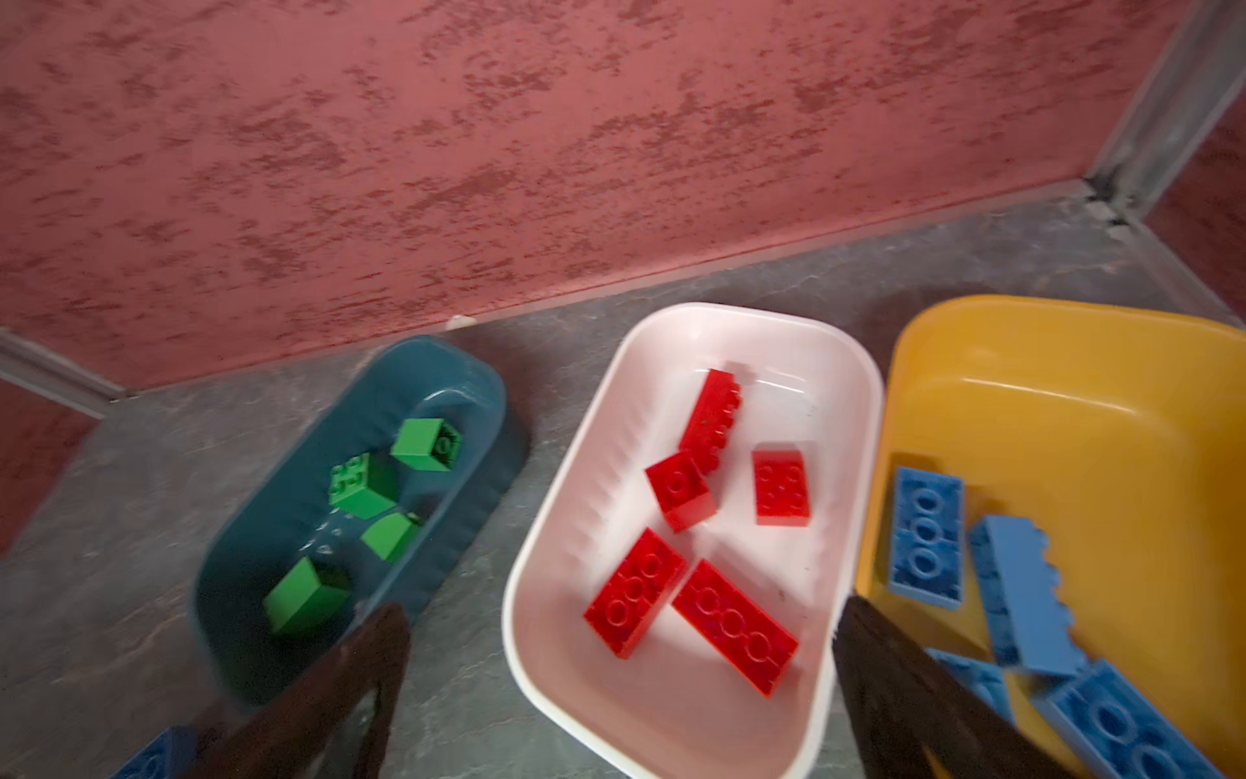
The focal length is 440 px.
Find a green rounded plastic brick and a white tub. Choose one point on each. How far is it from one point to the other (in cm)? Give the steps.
Green rounded plastic brick: at (430, 442), depth ≈ 35.8 cm
White tub: at (668, 712), depth ≈ 24.6 cm
Difference across the image ≈ 22.1 cm
Depth difference = 35.8 - 24.6 = 11.2 cm
Straight-line distance = √(difference across the image² + depth difference²) = √(22.1² + 11.2²) = 24.8 cm
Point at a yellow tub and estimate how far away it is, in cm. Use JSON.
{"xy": [1079, 407], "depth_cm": 26.3}
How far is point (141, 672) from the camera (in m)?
0.364
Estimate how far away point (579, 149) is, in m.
0.353
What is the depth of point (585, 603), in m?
0.289
